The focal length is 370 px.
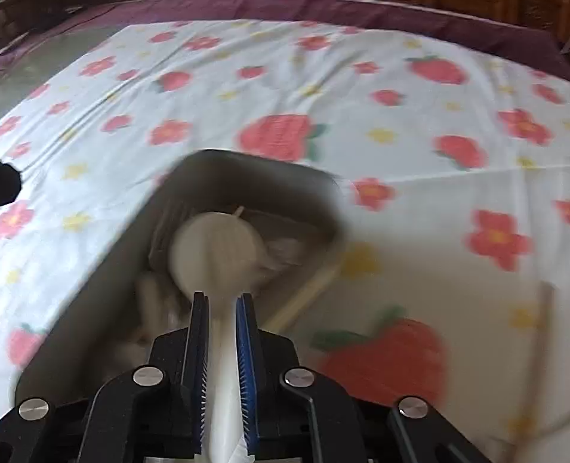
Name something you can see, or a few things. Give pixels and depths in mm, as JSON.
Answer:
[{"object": "white spoon", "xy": [215, 254], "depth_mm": 223}, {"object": "grey tray", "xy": [102, 265], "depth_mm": 190}]

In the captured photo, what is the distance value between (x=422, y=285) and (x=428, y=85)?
27.0 centimetres

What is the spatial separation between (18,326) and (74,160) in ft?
0.647

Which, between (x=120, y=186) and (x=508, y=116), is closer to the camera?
(x=120, y=186)

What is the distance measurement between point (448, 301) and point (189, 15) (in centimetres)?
108.3

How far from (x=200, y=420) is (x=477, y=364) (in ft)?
0.611

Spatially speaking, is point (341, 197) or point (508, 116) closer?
point (341, 197)

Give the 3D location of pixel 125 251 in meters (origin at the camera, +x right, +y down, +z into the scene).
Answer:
(-0.096, 0.013, 0.206)

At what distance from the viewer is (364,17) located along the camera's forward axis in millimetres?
826

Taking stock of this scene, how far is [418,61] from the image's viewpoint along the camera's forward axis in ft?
1.402

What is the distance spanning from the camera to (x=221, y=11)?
939 mm

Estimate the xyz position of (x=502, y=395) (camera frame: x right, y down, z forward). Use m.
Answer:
(0.136, 0.098, 0.179)

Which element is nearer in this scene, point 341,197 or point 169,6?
point 341,197

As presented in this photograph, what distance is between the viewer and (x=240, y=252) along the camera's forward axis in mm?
227

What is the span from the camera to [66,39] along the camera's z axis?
653mm

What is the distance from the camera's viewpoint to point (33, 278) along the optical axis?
0.804 ft

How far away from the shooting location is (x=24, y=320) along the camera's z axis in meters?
0.221

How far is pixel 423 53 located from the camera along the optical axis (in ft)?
1.453
